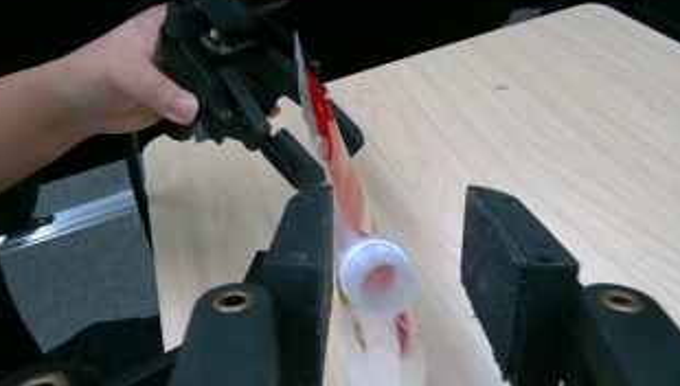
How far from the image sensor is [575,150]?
1.393ft

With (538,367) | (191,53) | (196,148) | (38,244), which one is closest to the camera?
(538,367)

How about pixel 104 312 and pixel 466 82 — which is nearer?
pixel 466 82

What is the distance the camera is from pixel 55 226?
1293mm

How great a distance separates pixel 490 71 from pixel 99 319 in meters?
1.011

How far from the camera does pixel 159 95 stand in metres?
0.278

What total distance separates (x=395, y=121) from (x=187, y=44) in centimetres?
25.9

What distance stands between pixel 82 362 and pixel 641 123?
21.93 inches

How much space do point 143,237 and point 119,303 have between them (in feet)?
0.628

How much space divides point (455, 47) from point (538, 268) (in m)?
0.547

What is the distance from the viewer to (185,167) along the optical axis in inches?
19.08

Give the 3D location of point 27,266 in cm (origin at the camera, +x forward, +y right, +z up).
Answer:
(124.0, -79.5, -18.7)

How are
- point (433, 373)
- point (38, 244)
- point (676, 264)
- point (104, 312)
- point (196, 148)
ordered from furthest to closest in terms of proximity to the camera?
point (38, 244) > point (104, 312) > point (196, 148) > point (676, 264) > point (433, 373)

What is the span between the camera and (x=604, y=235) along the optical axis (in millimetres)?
358

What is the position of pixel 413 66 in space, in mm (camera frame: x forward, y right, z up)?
(555, 86, 147)

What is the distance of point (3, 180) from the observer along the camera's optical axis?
0.345 m

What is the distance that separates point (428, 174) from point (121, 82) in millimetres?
259

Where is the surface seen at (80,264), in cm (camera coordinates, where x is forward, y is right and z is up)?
(122.4, -65.4, -18.0)

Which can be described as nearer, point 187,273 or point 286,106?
point 187,273

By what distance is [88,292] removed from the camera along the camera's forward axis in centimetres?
115.6

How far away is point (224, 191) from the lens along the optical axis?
45.1 centimetres

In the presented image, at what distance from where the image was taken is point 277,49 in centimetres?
31.5

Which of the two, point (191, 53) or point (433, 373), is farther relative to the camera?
point (433, 373)
